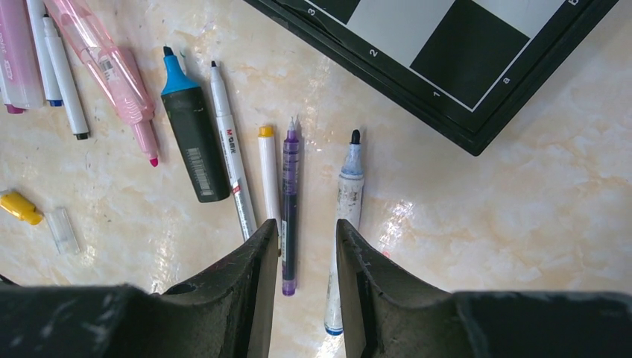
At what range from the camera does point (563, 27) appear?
130mm

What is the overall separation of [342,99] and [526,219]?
121 millimetres

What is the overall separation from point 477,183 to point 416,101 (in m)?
0.06

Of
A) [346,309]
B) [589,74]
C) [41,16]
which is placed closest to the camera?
[346,309]

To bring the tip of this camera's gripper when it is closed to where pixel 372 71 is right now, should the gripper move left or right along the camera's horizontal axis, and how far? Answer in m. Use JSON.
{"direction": "right", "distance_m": 0.031}

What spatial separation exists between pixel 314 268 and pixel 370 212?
5.9 cm

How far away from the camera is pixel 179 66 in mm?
196

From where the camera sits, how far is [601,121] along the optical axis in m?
0.15

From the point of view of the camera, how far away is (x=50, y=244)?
29.8 cm

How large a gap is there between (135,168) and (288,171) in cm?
12.8

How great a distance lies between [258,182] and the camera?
0.704 ft

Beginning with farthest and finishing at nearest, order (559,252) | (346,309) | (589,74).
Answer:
(559,252)
(589,74)
(346,309)

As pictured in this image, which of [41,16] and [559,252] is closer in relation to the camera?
[559,252]

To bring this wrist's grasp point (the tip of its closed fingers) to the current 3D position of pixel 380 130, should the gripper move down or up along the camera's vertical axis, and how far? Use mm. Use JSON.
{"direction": "up", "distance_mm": 49}

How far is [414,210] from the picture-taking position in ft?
0.63

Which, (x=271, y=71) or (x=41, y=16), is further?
(x=41, y=16)

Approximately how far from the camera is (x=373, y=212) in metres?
0.20

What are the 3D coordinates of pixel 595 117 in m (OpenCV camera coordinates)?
(0.134, -0.031, 0.152)

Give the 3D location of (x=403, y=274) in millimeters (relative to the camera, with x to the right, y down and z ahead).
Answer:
(23, 25, 85)

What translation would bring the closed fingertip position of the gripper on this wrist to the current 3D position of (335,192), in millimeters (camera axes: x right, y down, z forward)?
(16, -14, 52)

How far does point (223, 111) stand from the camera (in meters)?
0.20

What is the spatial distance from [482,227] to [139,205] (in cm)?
24.3

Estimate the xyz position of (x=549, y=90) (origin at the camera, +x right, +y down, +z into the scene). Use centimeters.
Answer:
(11.3, -4.4, 15.4)

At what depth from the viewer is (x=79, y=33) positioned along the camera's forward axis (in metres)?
0.19

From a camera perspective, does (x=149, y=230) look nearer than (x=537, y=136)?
No

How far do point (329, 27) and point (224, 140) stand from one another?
0.303 feet

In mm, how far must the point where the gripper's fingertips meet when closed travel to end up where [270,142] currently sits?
68
